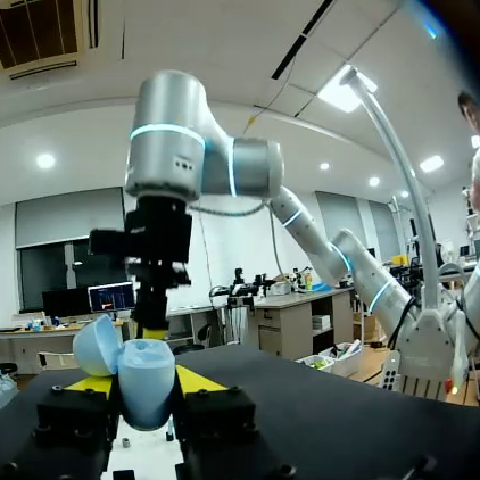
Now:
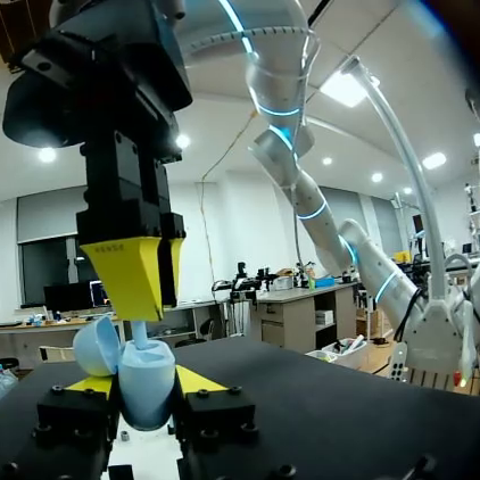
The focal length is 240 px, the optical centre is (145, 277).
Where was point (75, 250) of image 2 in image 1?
[73, 255]
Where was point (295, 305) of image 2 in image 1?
[292, 310]
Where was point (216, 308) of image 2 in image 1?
[214, 314]
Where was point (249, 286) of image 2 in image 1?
[246, 291]
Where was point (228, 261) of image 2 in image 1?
[225, 266]
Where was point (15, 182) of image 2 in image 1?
[13, 187]
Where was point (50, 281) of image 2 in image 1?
[49, 286]
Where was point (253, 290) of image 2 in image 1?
[250, 296]
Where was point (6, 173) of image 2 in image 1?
[5, 178]
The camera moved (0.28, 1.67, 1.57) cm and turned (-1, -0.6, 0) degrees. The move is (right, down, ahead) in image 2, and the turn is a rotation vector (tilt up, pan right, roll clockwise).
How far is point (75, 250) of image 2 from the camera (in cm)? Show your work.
Same point in image 1: (73, 255)
Lens distortion: small
With the camera's turn undone = (73, 255) rotated by (1, 0.6, 0) degrees = (76, 251)
Parallax in x = 76 - 75 = 1 px, too small to triangulate
Estimated depth ~ 317.8 cm
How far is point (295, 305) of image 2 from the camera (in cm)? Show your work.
Same point in image 1: (292, 310)
Lens distortion: too large to triangulate
Estimated depth ~ 166.1 cm
